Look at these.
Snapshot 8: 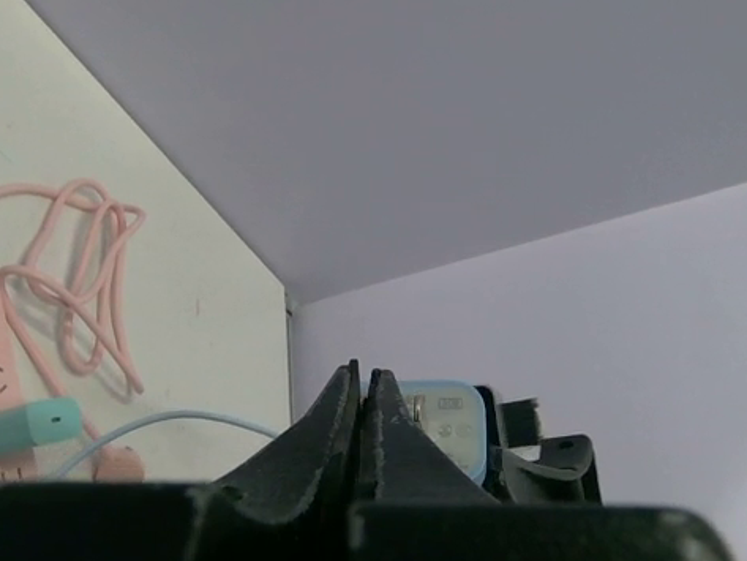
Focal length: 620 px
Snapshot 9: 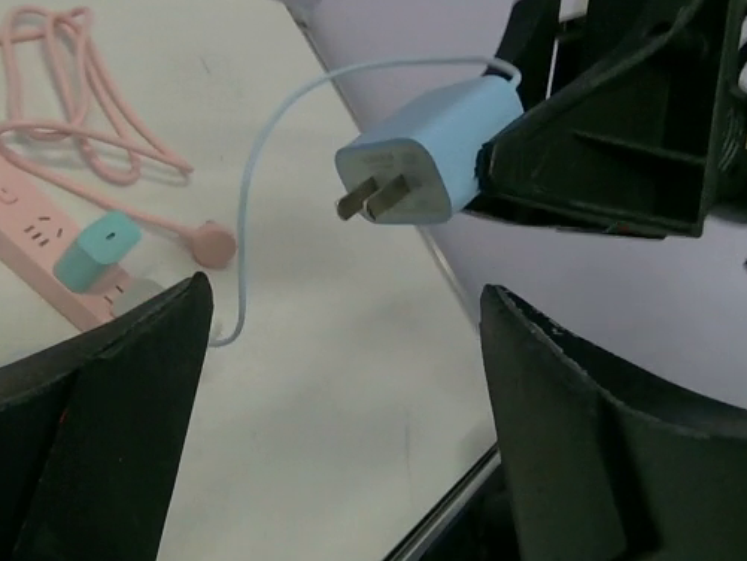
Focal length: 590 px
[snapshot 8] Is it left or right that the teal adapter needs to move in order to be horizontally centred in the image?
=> right
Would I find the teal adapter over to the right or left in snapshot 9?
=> left
